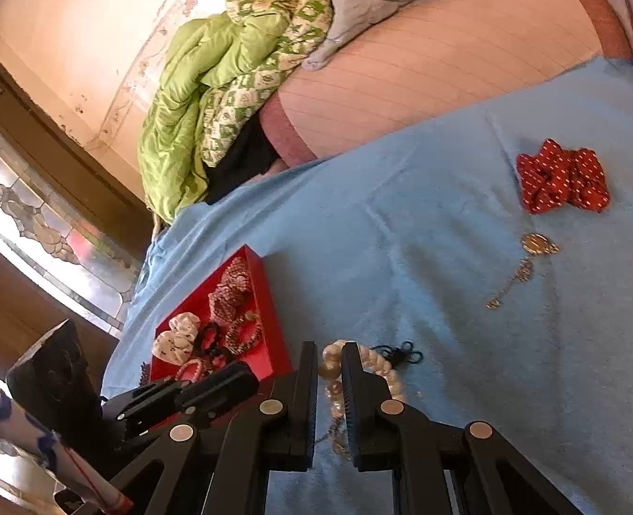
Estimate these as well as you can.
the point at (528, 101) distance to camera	0.285 m
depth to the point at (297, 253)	0.391 m
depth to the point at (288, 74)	0.494 m
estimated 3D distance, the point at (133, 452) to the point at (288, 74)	0.613 m
